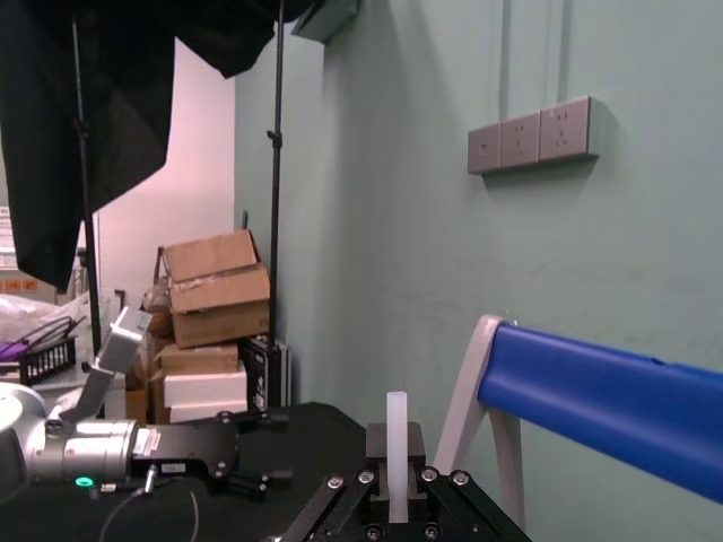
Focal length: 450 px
The spot at column 150, row 343 has a depth from the camera of eighty-four inches.
The distance separating the spot at column 574, row 156 and the spot at column 17, row 79 is roughly forty-seven inches.
The spot at column 238, row 278 appears at a camera distance of seventy-two inches.
When the spot at column 574, row 156 and the spot at column 118, row 46 are compared by camera distance, the farther is the spot at column 118, row 46.
